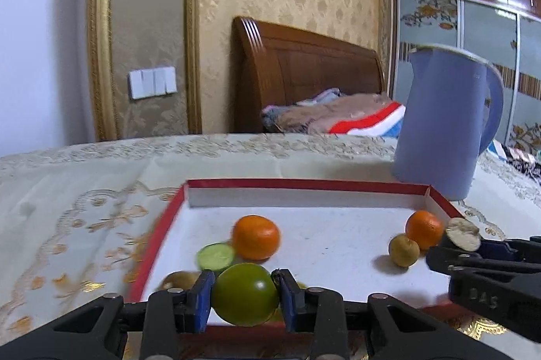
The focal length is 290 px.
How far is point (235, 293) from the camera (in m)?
0.123
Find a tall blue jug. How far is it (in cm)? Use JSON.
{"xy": [443, 119], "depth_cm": 34.3}
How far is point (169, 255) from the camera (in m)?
0.257
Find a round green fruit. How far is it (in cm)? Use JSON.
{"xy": [244, 300], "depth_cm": 12.2}
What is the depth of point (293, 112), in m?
1.146
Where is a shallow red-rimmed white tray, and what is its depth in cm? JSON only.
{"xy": [287, 184], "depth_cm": 33.3}
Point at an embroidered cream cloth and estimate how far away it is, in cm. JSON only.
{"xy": [53, 212], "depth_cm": 32.7}
